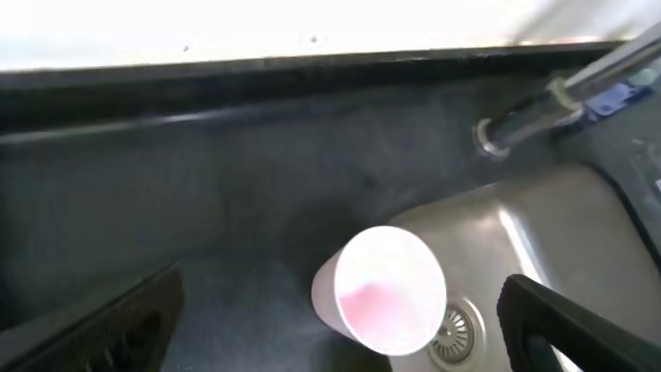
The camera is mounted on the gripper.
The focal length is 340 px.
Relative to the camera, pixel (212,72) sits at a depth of 10.2 inches.
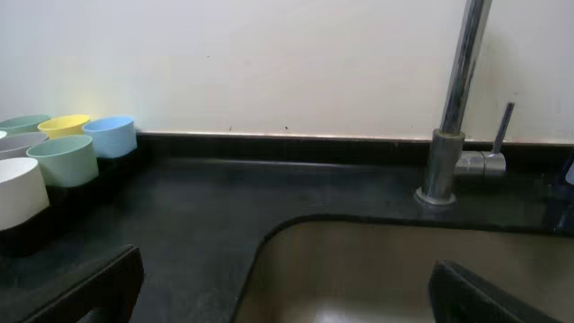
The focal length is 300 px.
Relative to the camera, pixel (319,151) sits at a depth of 19.6 inches.
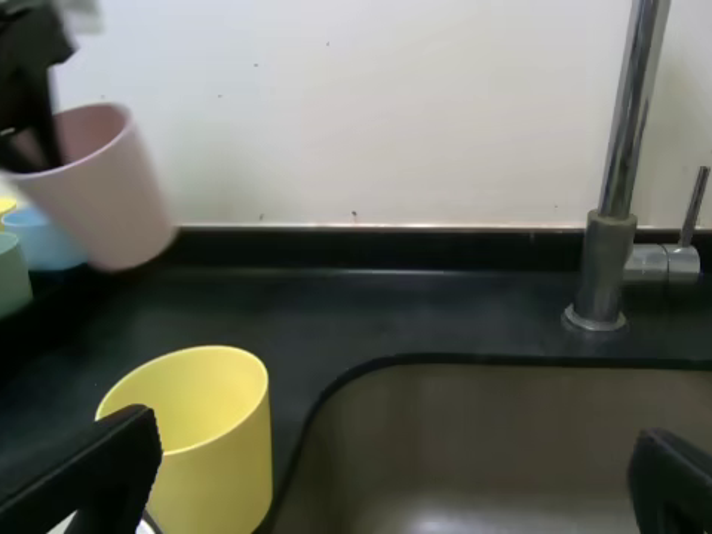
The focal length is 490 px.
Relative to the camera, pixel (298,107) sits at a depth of 18.6 inches.
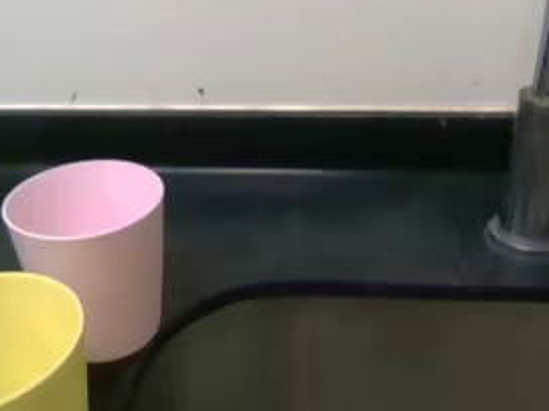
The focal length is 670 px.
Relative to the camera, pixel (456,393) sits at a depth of 15.5 inches.
